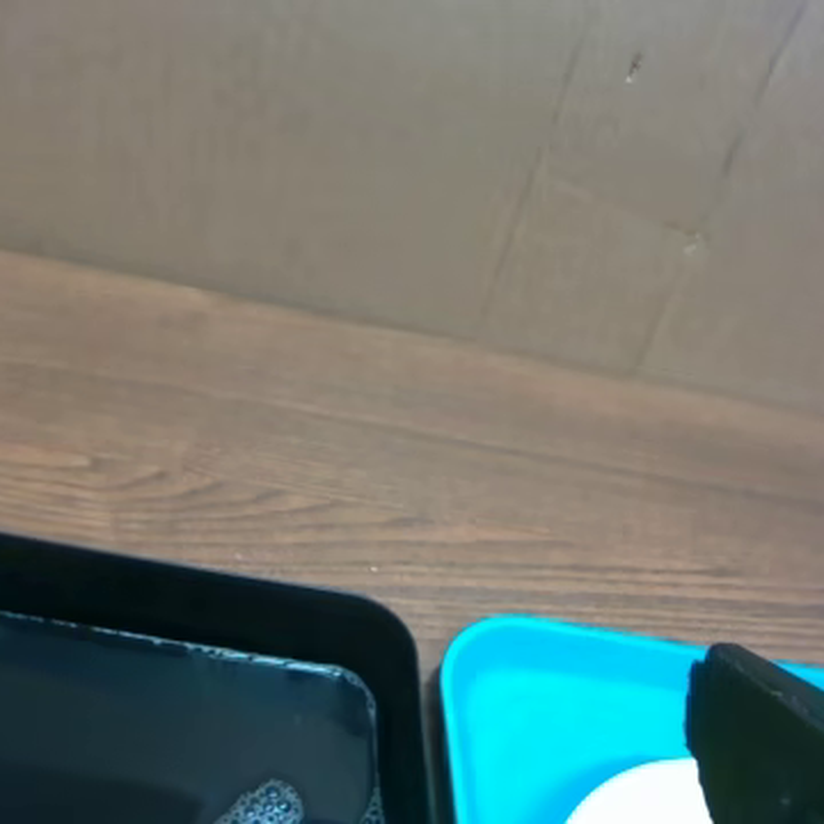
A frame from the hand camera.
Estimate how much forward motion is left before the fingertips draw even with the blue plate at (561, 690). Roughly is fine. 165 millimeters
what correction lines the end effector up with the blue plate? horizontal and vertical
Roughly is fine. 100 millimeters to the right, then 177 millimeters down
